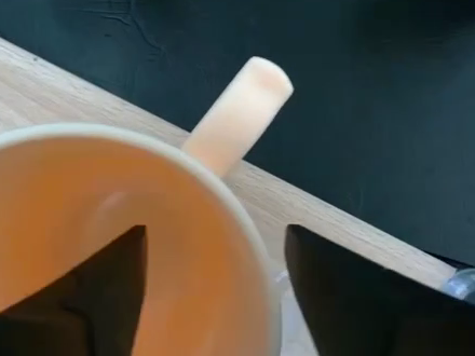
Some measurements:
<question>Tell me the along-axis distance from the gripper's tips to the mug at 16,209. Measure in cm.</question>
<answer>0.6</answer>
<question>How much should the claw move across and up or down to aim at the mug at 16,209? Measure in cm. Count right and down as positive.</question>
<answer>-6.5, -0.9</answer>
